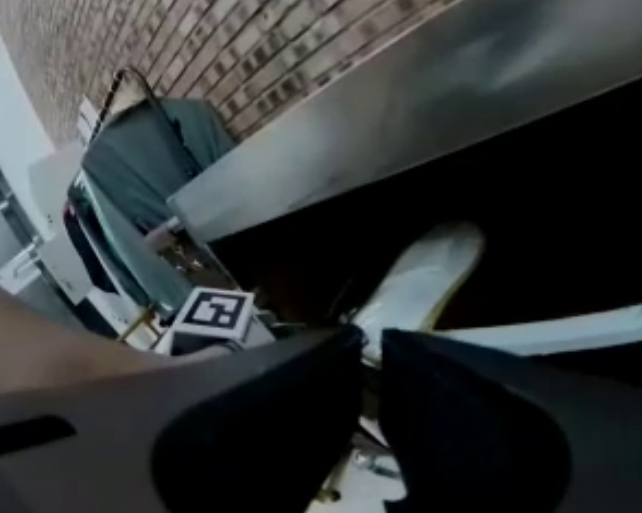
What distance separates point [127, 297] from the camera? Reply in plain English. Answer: Looks like 1.425 m.
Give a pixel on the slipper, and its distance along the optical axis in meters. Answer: [420, 276], 0.454 m
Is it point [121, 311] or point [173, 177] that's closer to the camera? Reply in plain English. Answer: Point [173, 177], I think.
